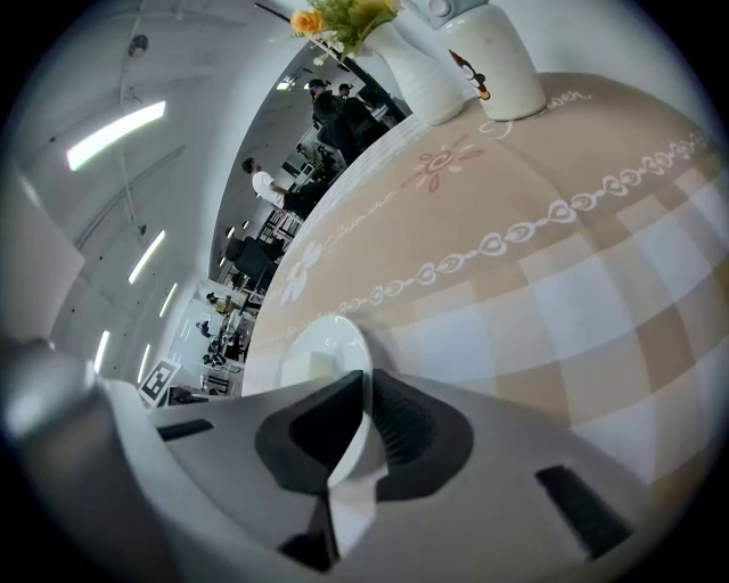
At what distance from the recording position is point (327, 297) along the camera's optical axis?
0.224 m

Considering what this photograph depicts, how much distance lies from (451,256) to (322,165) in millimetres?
4883

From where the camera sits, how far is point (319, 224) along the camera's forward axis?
451 millimetres

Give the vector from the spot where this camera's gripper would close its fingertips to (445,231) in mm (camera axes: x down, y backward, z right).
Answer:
(-97, -22, 72)

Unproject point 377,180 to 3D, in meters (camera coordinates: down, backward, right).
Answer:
(-0.201, -0.297, 0.021)

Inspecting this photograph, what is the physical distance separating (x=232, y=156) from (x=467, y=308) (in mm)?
3981

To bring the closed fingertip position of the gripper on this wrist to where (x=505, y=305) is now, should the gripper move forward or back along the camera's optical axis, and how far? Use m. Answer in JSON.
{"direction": "back", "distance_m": 0.030}

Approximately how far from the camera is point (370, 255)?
0.631 feet

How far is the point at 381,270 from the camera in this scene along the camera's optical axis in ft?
0.549

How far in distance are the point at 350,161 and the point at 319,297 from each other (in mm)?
1162

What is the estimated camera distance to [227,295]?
4.005m

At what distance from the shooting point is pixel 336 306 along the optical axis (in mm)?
197

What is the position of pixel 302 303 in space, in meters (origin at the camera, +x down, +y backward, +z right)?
(0.030, -0.282, -0.109)

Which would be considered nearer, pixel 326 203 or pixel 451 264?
pixel 451 264

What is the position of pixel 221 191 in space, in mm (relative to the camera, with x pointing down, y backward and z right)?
(-1952, -2662, -3002)

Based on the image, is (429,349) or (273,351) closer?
(429,349)

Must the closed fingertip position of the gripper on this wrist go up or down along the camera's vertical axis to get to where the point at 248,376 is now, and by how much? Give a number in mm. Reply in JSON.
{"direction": "down", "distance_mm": 183}

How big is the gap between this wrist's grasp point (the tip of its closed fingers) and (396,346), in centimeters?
3.2

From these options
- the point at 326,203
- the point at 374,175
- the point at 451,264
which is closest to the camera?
the point at 451,264

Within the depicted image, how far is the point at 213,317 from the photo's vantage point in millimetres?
2209

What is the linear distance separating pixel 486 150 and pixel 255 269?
1867 mm

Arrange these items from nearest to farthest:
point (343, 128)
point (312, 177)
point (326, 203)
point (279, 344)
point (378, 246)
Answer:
point (378, 246), point (279, 344), point (326, 203), point (343, 128), point (312, 177)

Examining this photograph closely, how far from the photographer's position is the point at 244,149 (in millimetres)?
2309

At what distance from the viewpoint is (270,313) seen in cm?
42.7

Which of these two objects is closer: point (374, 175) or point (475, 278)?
point (475, 278)

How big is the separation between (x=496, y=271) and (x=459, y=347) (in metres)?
0.050

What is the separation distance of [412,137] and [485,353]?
0.407m
